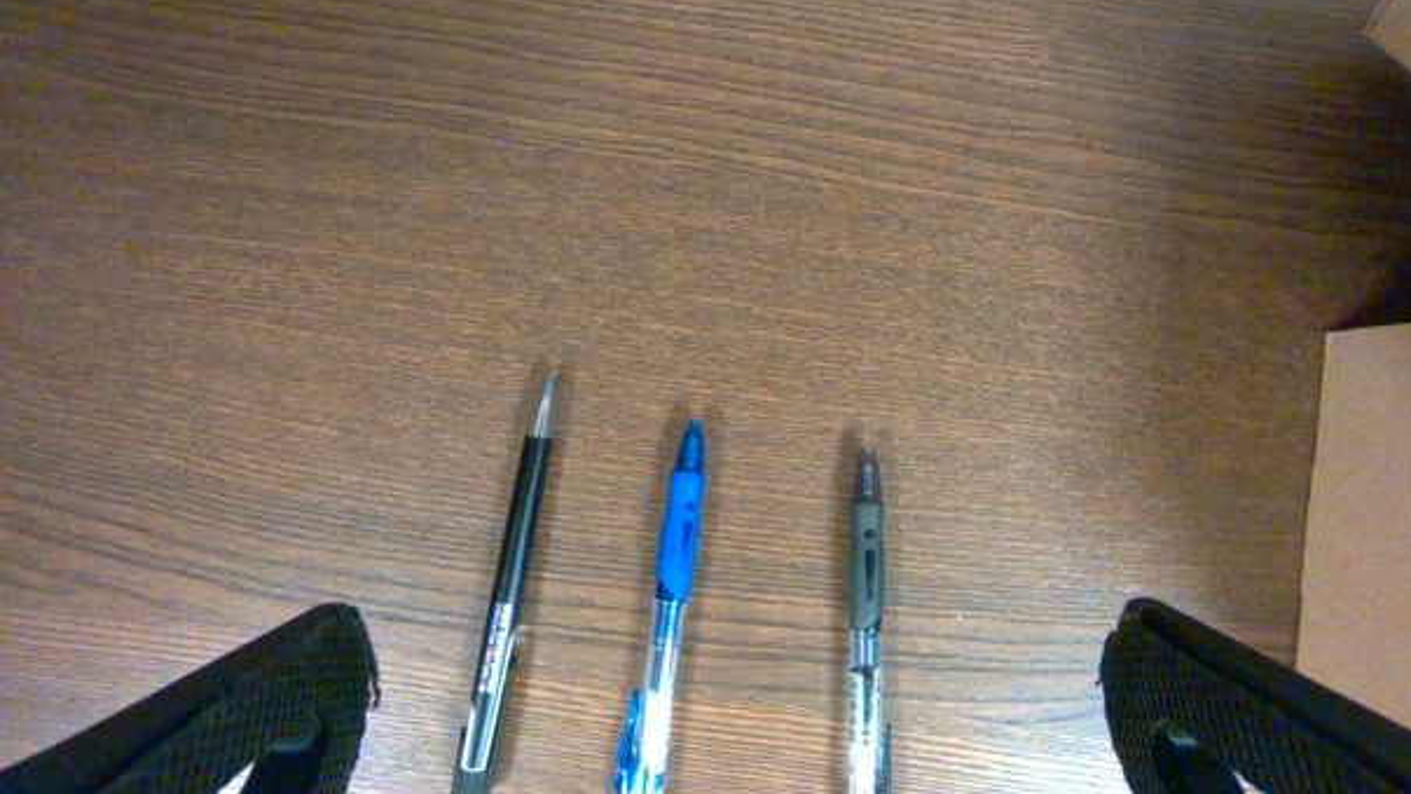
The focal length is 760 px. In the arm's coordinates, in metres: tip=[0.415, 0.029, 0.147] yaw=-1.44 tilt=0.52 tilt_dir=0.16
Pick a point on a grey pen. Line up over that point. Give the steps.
Grey pen: at (866, 563)
Spot straight below the gripper: (755, 504)
Error right in the picture ≈ 0.037 m
Error up in the picture ≈ -0.017 m
Picture right, in the arm's axes = (cos(yaw), sin(yaw)) = (cos(-1.44), sin(-1.44)) = (0.130, -0.991)
Picture up, in the arm's axes = (-sin(yaw), cos(yaw)) = (0.991, 0.130)
Move = error right × picture right + error up × picture up = 0.037 × (0.130, -0.991) + (-0.017) × (0.991, 0.130) = (-0.012, -0.039) m
New position = tip + move = (0.415, 0.029) + (-0.012, -0.039) = (0.403, -0.010) m
Distance to move = √((-0.012)² + (-0.039)²) = 0.041 m
Lined up already (within 0.02 m)? 0.041 ≥ 0.02, so no
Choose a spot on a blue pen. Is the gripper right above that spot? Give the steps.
Blue pen: at (647, 724)
Spot straight below the gripper: (755, 504)
Error right in the picture ≈ -0.033 m
Error up in the picture ≈ -0.069 m
Picture right, in the arm's axes = (cos(yaw), sin(yaw)) = (cos(-1.44), sin(-1.44)) = (0.130, -0.991)
Picture up, in the arm's axes = (-sin(yaw), cos(yaw)) = (0.991, 0.130)
Move = error right × picture right + error up × picture up = -0.033 × (0.130, -0.991) + (-0.069) × (0.991, 0.130) = (-0.073, 0.024) m
New position = tip + move = (0.415, 0.029) + (-0.073, 0.024) = (0.342, 0.053) m
Distance to move = √((-0.073)² + 0.024²) = 0.077 m
Lined up (within 0.02 m)? 0.077 ≥ 0.02, so no
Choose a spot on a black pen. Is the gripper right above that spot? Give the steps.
Black pen: at (497, 654)
Spot straight below the gripper: (755, 504)
Error right in the picture ≈ -0.081 m
Error up in the picture ≈ -0.048 m
Picture right, in the arm's axes = (cos(yaw), sin(yaw)) = (cos(-1.44), sin(-1.44)) = (0.130, -0.991)
Picture up, in the arm's axes = (-sin(yaw), cos(yaw)) = (0.991, 0.130)
Move = error right × picture right + error up × picture up = -0.081 × (0.130, -0.991) + (-0.048) × (0.991, 0.130) = (-0.058, 0.074) m
New position = tip + move = (0.415, 0.029) + (-0.058, 0.074) = (0.357, 0.103) m
Distance to move = √((-0.058)² + 0.074²) = 0.094 m
Lined up (within 0.02 m)? 0.094 ≥ 0.02, so no
